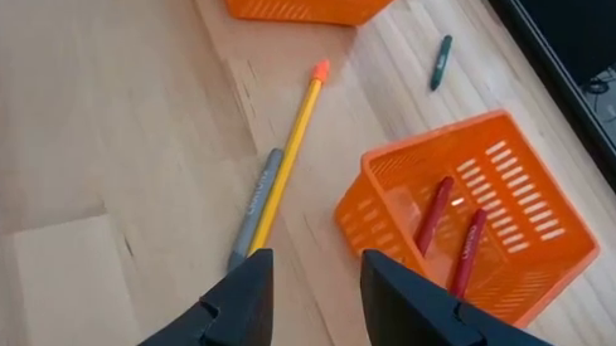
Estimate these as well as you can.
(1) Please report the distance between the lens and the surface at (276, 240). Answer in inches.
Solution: roughly 9.0 inches
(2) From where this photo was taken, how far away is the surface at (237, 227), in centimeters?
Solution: roughly 22.2 centimeters
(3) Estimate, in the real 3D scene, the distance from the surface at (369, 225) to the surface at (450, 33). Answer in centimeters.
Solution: roughly 30.1 centimeters
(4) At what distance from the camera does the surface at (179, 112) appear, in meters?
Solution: roughly 0.239 meters
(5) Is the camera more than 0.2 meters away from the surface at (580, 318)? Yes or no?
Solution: yes
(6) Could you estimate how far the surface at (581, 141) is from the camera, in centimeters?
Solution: roughly 46.1 centimeters
